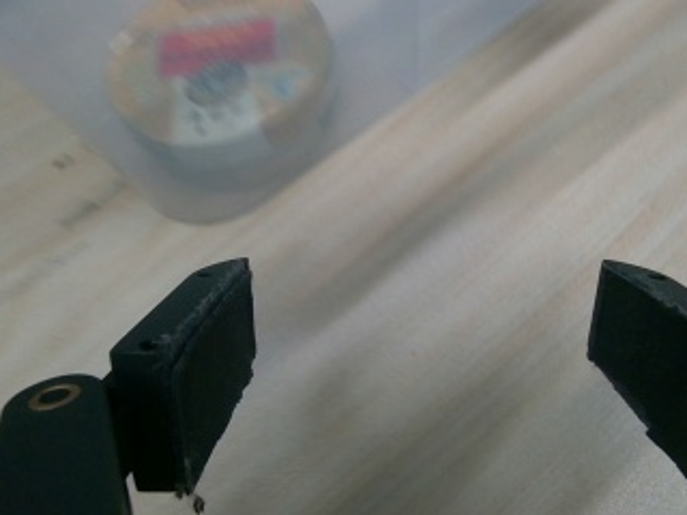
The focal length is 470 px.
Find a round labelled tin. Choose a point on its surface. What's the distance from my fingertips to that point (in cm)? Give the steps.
Where the fingertips would meet: at (422, 288), depth: about 11.4 cm
Round labelled tin: at (222, 89), depth: about 13.8 cm
Ahead = object depth - fingertip depth = 13.8 - 11.4 = 2.4 cm
Right of the fingertips: about -5.7 cm
Down from the fingertips: about -5.8 cm
Straight-line distance = sqrt(ahead^2 + right^2 + down^2) = sqrt(2.4^2 + (-5.7)^2 + (-5.8)^2) = 8.5 cm
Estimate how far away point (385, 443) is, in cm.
12.3
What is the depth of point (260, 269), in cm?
14.5
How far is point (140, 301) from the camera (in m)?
0.143
